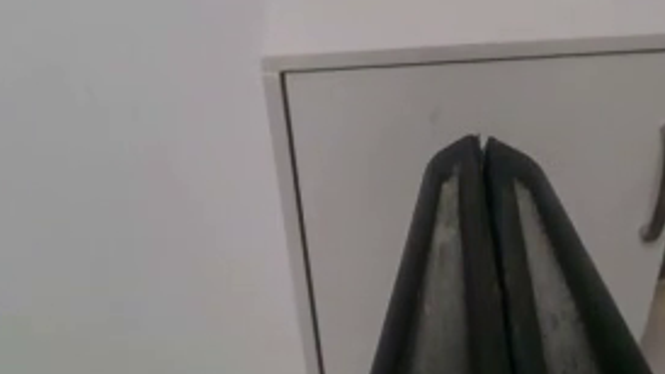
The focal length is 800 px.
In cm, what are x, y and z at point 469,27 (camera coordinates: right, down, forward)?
(7.2, -8.3, 41.4)

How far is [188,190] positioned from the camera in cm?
79.0

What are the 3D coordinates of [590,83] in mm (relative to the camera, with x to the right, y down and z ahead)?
(139, -55, 418)

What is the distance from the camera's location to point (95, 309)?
888mm

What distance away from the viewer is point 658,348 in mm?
712

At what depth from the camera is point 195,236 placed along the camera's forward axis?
2.710 feet

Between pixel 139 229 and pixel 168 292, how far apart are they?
92mm

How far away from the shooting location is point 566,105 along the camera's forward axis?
0.426 meters

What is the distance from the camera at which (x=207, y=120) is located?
0.741 m

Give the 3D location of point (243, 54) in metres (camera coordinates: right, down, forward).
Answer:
(-0.073, -0.113, 0.700)

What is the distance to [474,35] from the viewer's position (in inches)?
16.01

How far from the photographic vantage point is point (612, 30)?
15.93 inches

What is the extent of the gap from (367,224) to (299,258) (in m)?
0.045

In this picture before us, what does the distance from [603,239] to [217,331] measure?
1.743 feet

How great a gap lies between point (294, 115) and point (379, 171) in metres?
0.059

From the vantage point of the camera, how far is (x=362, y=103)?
41.8 cm

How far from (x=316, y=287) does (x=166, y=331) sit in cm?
45.7
